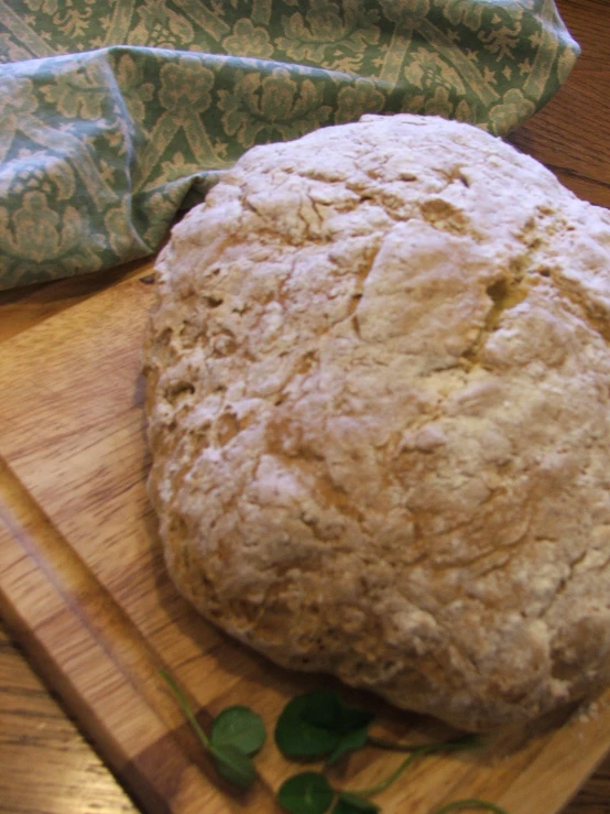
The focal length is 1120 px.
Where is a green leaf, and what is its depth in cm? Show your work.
Pixel: (320, 726)
Endpoints: (275, 729), (370, 722)
Size in the image = sqrt((370 - 275)**2 + (729 - 722)**2) = 95 px
Actual size ~ 2.7 cm
Distance = focal length * actual size / size in the image = 1120 * 2.7 / 95 = 31.8 cm
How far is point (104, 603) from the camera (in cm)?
34.7
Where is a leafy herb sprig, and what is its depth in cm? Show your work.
Pixel: (228, 738)
Endpoints: (164, 670), (256, 775)
Size in the image = sqrt((256 - 164)**2 + (775 - 670)**2) = 140 px
Actual size ~ 4.0 cm
Distance = focal length * actual size / size in the image = 1120 * 4.0 / 140 = 32.0 cm
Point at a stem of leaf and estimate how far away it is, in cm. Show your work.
Pixel: (414, 757)
Endpoints: (355, 792), (474, 736)
Size in the image = sqrt((474 - 355)**2 + (792 - 736)**2) = 132 px
Actual size ~ 3.8 cm
Distance = focal length * actual size / size in the image = 1120 * 3.8 / 132 = 32.2 cm
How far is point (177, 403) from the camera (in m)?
0.34
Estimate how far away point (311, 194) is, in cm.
35.2
